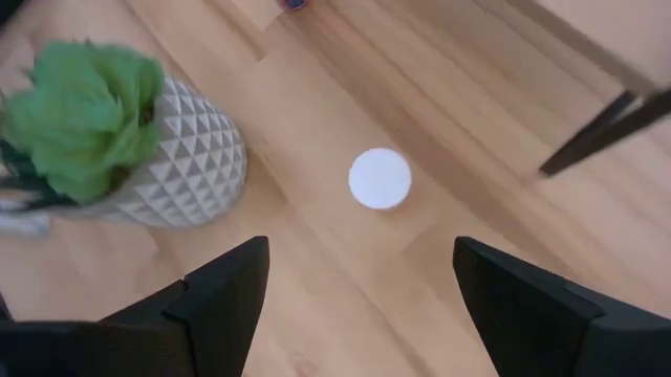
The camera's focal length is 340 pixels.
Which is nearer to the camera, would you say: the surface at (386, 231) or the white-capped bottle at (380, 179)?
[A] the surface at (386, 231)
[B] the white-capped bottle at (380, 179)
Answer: [B]
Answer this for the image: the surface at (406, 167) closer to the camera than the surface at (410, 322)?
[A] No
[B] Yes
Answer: [B]
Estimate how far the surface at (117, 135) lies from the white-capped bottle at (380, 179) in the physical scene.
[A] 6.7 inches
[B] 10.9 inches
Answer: [A]
